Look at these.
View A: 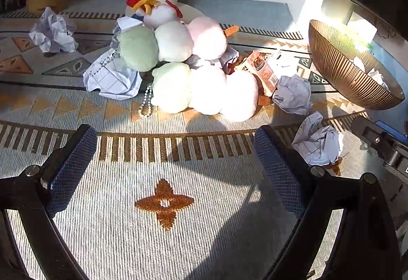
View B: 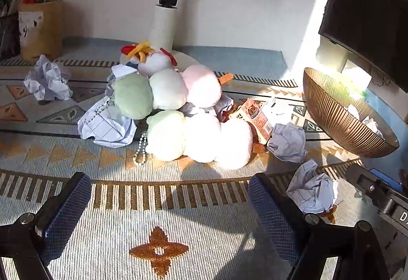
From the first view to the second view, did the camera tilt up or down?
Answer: up
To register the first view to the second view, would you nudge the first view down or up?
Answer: down
